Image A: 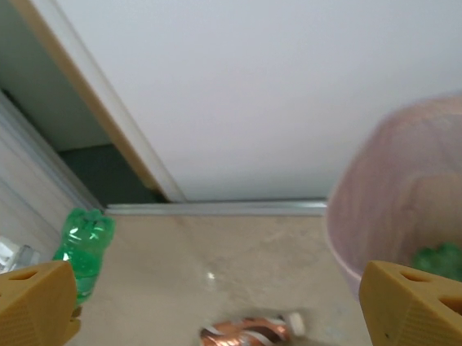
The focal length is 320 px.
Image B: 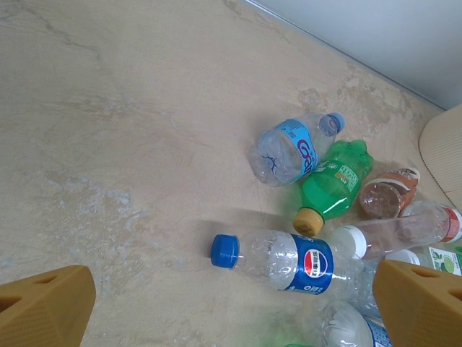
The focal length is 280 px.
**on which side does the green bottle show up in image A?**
left

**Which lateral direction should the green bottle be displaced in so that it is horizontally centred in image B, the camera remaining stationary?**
left

